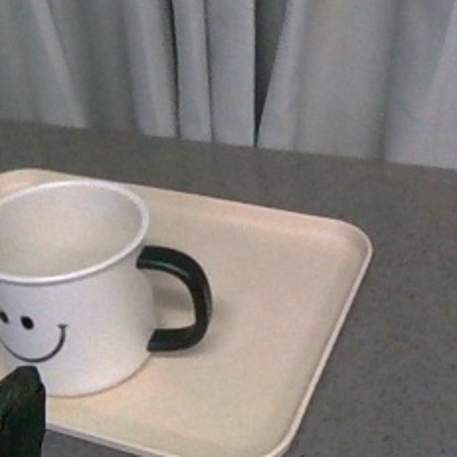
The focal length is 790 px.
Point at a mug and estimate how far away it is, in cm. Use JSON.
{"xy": [58, 252], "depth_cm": 45.4}
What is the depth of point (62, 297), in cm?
37.2
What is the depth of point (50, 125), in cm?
72.5
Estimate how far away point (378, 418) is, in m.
0.412
